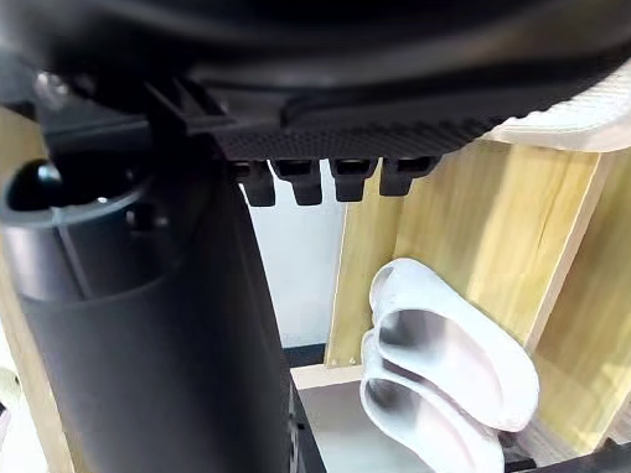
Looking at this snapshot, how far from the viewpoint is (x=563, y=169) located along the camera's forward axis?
0.909ft

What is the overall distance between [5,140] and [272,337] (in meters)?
0.134

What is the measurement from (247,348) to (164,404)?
0.050 feet

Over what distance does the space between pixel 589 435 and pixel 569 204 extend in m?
0.284

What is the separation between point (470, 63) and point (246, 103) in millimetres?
29

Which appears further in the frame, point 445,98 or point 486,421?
point 486,421

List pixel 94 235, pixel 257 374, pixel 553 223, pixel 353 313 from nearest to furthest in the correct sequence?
1. pixel 94 235
2. pixel 257 374
3. pixel 553 223
4. pixel 353 313

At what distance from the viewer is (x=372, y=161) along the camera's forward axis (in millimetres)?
94

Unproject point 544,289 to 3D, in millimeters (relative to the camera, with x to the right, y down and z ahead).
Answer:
(181, 42, 297)

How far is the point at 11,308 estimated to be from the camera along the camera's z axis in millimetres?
147

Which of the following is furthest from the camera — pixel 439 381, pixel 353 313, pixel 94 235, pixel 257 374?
pixel 353 313

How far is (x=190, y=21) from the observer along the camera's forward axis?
0.042 meters

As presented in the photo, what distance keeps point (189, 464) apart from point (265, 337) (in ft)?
0.081

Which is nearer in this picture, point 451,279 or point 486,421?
point 486,421

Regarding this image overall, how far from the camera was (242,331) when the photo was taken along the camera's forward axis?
0.202 feet

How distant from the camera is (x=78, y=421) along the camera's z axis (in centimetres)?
5.5

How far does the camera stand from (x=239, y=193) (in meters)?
0.077

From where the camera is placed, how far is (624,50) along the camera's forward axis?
50mm

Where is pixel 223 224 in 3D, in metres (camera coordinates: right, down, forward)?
(-0.016, -0.002, 0.063)

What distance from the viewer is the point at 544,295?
11.71 inches

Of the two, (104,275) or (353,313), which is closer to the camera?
(104,275)

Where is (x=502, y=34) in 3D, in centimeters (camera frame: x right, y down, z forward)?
(2.1, -2.3, 4.4)

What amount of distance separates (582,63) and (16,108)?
0.242 feet
